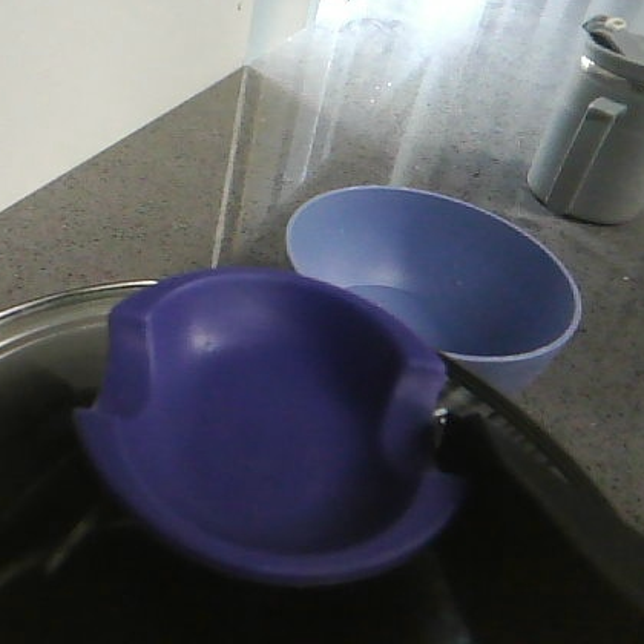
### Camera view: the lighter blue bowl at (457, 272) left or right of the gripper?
right

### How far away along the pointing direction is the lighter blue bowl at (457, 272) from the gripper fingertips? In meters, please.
about 0.313 metres

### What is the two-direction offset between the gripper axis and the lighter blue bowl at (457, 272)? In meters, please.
right by 0.144 metres, down by 0.099 metres

